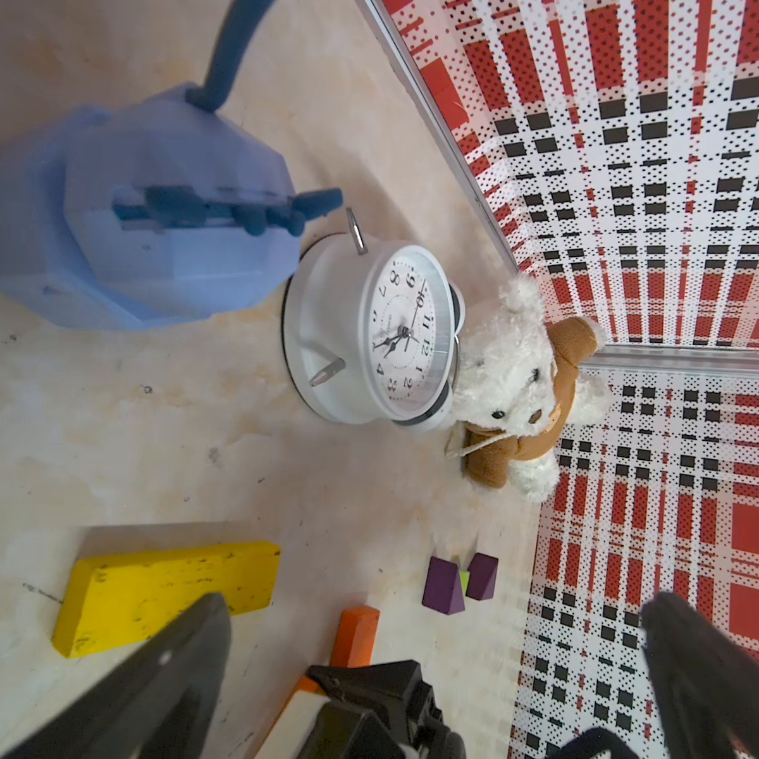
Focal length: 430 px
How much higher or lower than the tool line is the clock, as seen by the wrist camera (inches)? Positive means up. +0.7
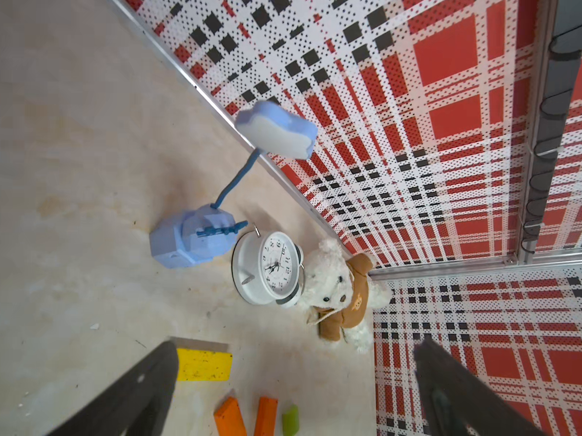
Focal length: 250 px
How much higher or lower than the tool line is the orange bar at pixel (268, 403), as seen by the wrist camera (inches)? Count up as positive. -12.4
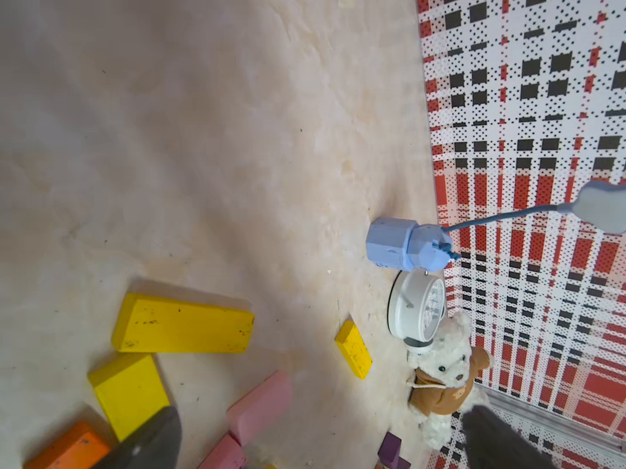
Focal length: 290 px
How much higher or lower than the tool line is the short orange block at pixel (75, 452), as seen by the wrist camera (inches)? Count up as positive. -2.6
